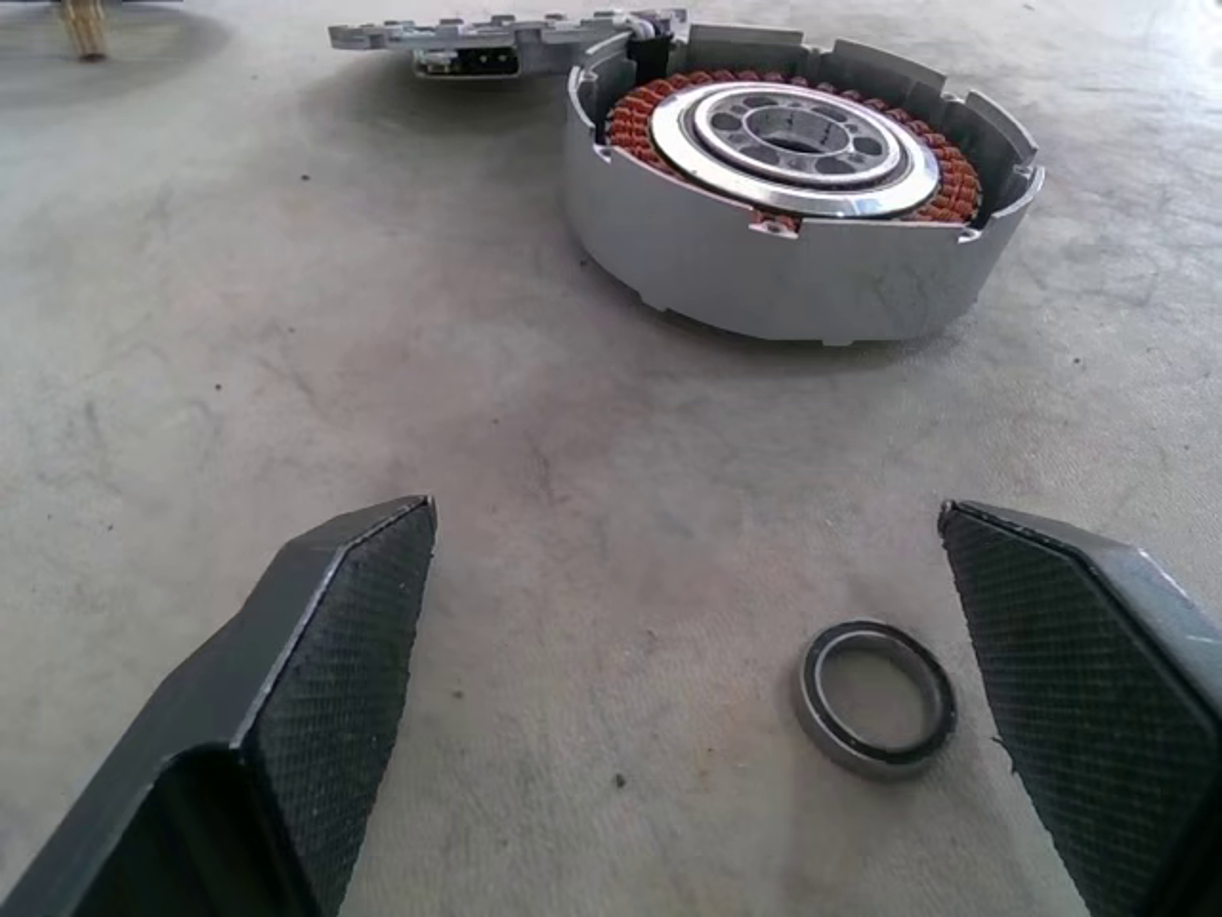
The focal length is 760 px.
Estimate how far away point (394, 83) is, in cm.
20.7
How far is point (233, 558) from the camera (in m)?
0.105
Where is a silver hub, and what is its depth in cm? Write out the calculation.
Location: (757, 132)
Edges: (651, 121), (935, 178)
Span in the image = √((935 - 651)² + (178 - 121)²) = 290 px
True span ≈ 5.9 cm
Distance from the camera = focal length × true span / span in the image = 760 × 5.9 / 290 = 15.5 cm
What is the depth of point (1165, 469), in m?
0.136
